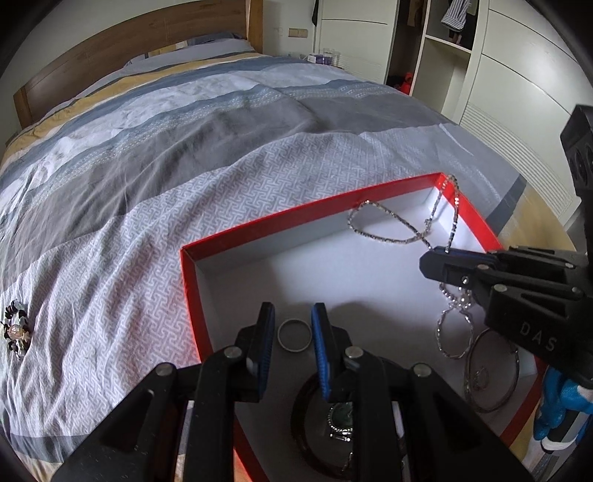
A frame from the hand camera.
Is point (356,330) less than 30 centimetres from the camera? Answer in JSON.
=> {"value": true}
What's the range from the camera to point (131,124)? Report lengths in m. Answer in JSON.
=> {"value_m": 0.308}
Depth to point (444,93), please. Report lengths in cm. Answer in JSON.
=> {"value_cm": 106.8}
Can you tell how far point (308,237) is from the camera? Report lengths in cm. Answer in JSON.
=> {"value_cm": 14.9}
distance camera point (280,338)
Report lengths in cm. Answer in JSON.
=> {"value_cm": 11.9}
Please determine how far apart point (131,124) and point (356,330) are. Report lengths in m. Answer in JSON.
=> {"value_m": 0.491}
